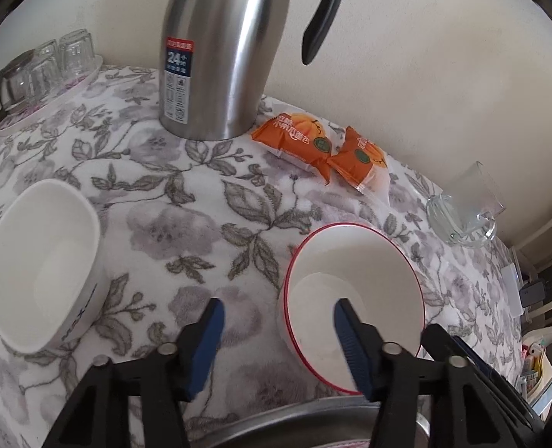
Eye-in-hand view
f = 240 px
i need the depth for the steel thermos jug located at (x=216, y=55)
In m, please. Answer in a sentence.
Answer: Measured from the camera, the steel thermos jug located at (x=216, y=55) is 0.170 m away.
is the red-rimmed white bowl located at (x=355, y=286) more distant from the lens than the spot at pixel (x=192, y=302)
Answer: yes
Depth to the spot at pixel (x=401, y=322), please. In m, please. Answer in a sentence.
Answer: The depth of the spot at pixel (x=401, y=322) is 0.150 m.
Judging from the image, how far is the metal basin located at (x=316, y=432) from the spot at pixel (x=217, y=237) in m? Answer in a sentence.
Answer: The segment joining the metal basin located at (x=316, y=432) and the spot at pixel (x=217, y=237) has a length of 0.160 m.
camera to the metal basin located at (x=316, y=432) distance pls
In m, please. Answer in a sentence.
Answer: The estimated depth of the metal basin located at (x=316, y=432) from the camera is 0.089 m.
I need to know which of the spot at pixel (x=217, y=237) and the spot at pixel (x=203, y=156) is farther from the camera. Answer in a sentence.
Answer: In terms of distance to the camera, between the spot at pixel (x=217, y=237) and the spot at pixel (x=203, y=156) the larger belongs to the spot at pixel (x=203, y=156).
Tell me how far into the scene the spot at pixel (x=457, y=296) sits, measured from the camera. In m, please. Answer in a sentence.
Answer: The z-distance from the camera to the spot at pixel (x=457, y=296) is 0.241 m.
